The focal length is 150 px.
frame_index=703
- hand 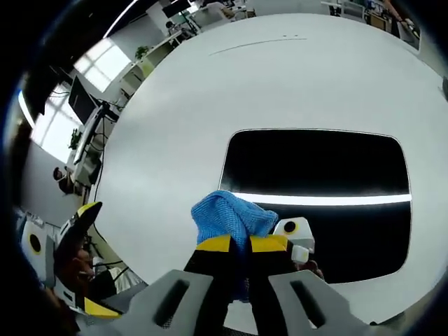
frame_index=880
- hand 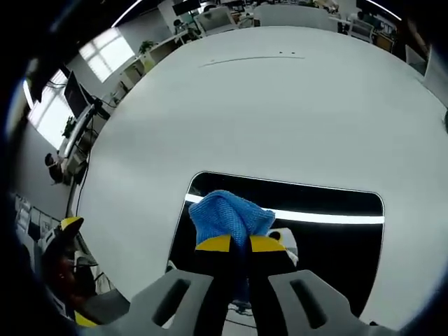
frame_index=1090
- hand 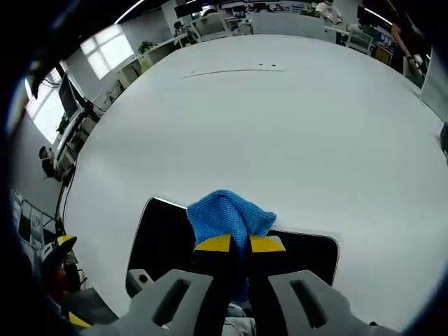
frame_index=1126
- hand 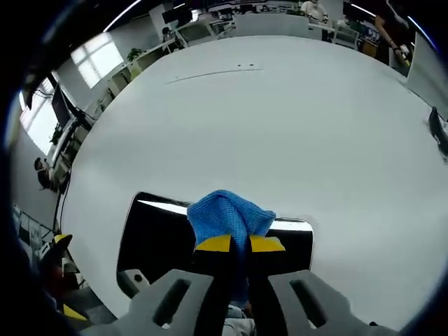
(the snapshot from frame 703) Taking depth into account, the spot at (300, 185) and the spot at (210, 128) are 144 millimeters apart.
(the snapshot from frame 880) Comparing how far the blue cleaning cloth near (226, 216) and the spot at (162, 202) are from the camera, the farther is the spot at (162, 202).
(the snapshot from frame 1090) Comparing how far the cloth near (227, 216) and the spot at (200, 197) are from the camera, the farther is the spot at (200, 197).
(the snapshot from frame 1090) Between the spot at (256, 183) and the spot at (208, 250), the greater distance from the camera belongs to the spot at (256, 183).
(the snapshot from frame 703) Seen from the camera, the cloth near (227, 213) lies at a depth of 104 millimeters.
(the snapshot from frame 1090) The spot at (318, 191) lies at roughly 139 millimeters from the camera.
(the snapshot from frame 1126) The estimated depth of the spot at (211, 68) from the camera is 338 millimeters.
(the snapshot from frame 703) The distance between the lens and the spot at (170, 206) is 181 millimeters.
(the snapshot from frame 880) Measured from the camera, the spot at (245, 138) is 185 millimeters away.
